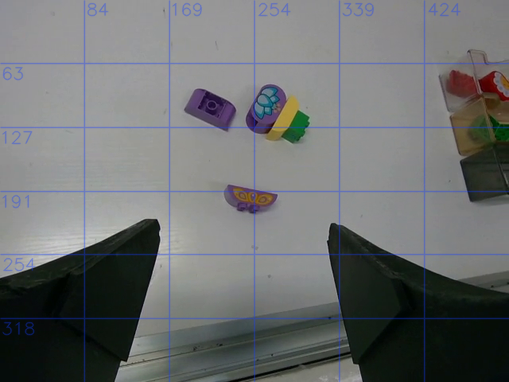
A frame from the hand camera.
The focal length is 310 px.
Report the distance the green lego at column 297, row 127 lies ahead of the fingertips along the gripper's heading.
254 millimetres
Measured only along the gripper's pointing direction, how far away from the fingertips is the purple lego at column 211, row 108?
259 millimetres
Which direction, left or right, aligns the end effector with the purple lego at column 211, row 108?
left
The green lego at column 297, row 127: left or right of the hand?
right
